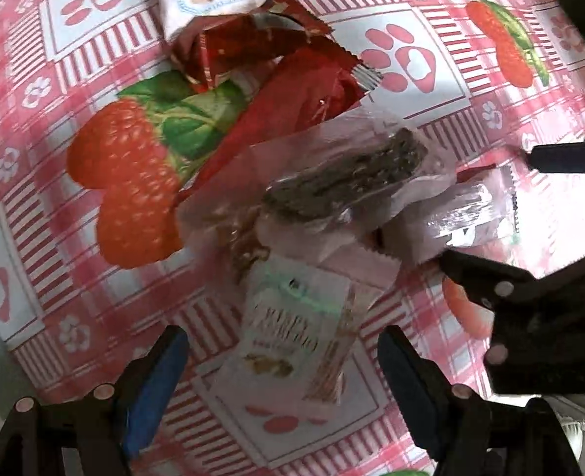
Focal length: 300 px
**At what distance from the camera does the spot at pixel 473,135 appear?
A: 11.5 in B: 5.2 in**
B: 5.2 in

**Depth to the spot at pixel 217,337, please.
A: 4.5 in B: 7.6 in**
A: 4.5 in

**What is the depth value of the spot at pixel 167,66?
A: 4.3 in B: 7.8 in**
A: 4.3 in

**Depth reading at the spot at pixel 116,109?
A: 6.0 in B: 4.2 in**
B: 4.2 in

